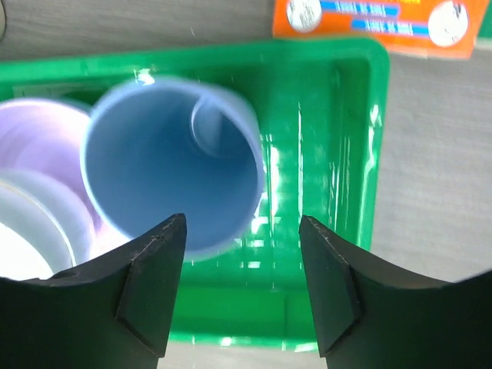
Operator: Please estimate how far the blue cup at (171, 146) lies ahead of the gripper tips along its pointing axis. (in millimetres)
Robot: About 81 millimetres, forward only.
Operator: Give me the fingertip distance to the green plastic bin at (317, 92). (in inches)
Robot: It measures 5.4 inches.
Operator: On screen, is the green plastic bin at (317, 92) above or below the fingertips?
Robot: The green plastic bin at (317, 92) appears above the fingertips in the picture.
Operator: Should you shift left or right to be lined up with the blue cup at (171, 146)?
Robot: Left, no doubt.
